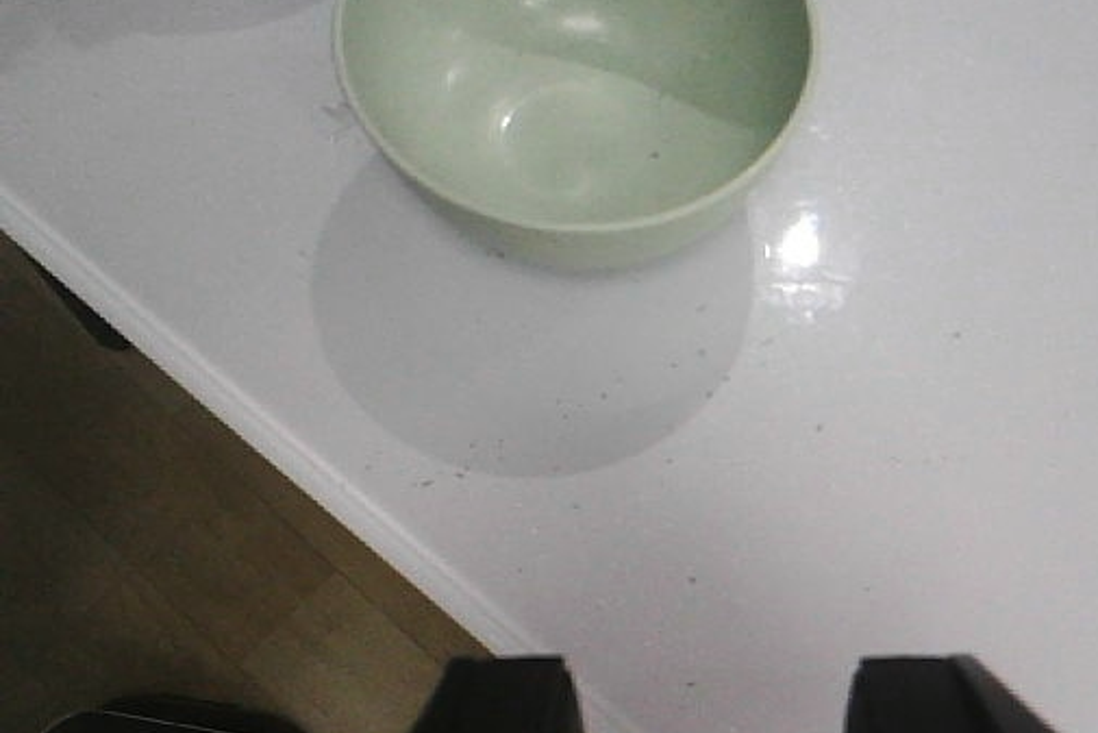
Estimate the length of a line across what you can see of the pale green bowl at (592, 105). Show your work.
Real size ≈ 12.0 cm
Edge pixels: (355, 110), (796, 110)
Apparent size = 796 − 355 = 441 px
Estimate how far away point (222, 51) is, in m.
0.36
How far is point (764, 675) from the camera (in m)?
0.30
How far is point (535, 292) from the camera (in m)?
0.34
